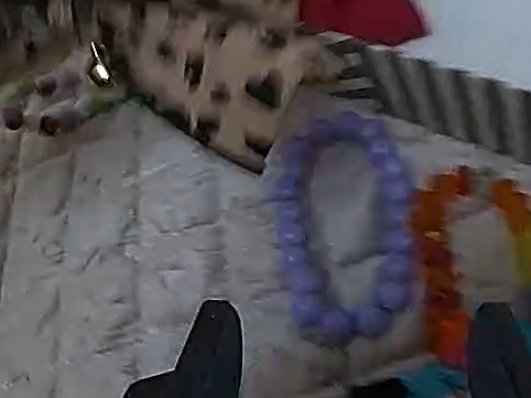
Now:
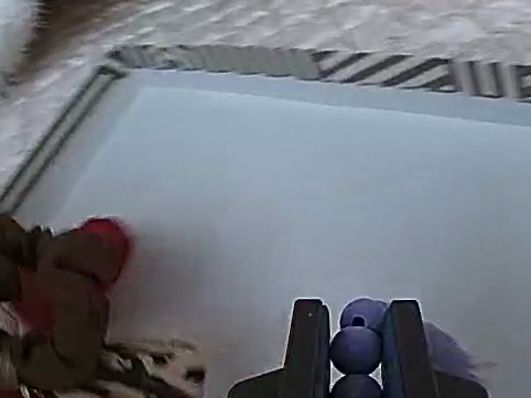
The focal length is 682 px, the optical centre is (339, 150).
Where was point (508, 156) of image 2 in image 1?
out of view
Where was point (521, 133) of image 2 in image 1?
out of view
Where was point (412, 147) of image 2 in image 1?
out of view
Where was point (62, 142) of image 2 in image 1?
out of view
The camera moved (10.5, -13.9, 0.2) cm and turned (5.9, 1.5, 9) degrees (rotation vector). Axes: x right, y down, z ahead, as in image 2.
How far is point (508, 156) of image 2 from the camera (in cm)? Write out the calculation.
In image 1: out of view, so can't triangulate
Estimated depth ≈ 28.5 cm
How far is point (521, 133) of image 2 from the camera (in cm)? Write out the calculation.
In image 1: out of view, so can't triangulate
Estimated depth ≈ 28.8 cm
